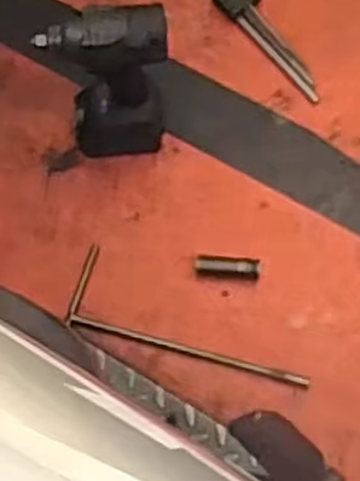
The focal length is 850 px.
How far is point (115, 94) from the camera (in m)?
0.981
